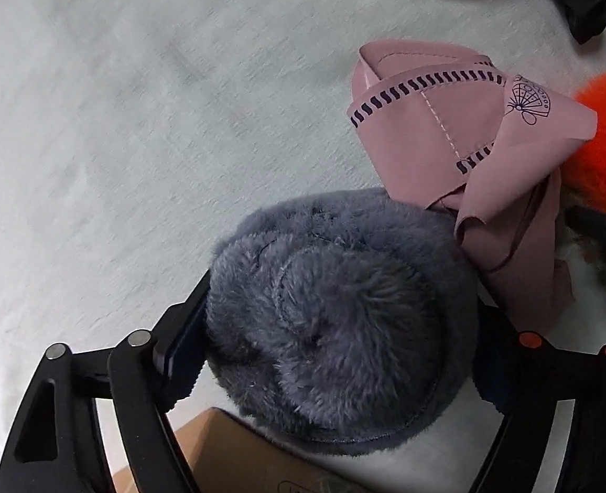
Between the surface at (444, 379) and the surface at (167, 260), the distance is 9cm.
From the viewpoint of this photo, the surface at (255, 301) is 8cm away.
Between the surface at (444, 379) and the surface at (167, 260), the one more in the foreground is the surface at (444, 379).
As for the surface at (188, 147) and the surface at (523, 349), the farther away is the surface at (188, 147).
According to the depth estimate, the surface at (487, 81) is 7cm from the camera.
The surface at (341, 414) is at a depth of 7cm.
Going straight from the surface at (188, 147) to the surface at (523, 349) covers 12cm.
